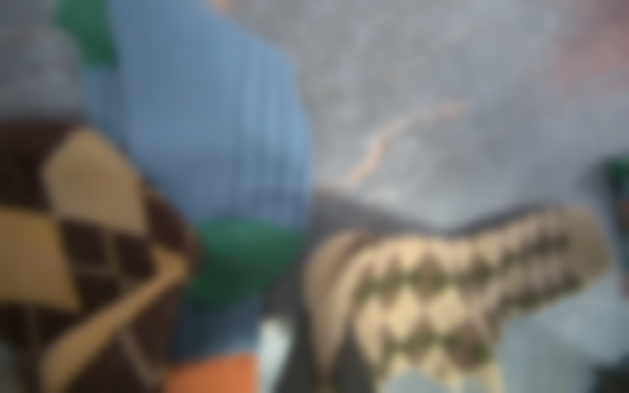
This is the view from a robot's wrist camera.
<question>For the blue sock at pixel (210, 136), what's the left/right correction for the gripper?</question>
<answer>Left 45 mm.</answer>
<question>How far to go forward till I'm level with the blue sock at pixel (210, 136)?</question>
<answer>Around 31 mm.</answer>
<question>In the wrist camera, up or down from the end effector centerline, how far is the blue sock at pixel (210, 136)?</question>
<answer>Up 66 mm.</answer>
